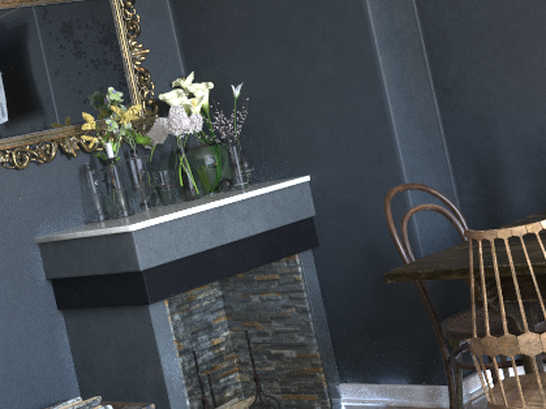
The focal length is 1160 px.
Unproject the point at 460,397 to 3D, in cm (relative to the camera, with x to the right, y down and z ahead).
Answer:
(70, 72, 444)

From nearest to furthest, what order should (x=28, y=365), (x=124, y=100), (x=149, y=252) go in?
(x=149, y=252) → (x=28, y=365) → (x=124, y=100)

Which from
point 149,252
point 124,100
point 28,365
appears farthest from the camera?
point 124,100

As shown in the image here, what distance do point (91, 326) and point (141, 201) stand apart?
57 centimetres

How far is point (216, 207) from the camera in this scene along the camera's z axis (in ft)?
14.7

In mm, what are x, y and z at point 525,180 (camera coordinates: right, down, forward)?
(967, -96, 4538)

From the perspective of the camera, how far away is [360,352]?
4883mm

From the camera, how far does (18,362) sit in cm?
448

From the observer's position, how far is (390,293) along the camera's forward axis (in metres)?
4.71

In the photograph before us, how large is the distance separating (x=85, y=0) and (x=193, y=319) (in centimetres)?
147

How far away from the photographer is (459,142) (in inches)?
185

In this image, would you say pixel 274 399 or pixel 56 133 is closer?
pixel 56 133

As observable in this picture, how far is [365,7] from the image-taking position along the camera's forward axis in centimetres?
450

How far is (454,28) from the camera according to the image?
4.60 m

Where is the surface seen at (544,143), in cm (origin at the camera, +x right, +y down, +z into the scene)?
(102, -23, 445)

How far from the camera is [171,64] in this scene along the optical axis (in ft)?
17.1

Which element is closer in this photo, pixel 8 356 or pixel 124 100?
pixel 8 356

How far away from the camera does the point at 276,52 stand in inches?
191

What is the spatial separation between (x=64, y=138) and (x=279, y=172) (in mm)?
937

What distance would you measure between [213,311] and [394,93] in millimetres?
1334

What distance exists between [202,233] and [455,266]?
1342mm

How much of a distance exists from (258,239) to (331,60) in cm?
78

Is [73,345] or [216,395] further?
[216,395]
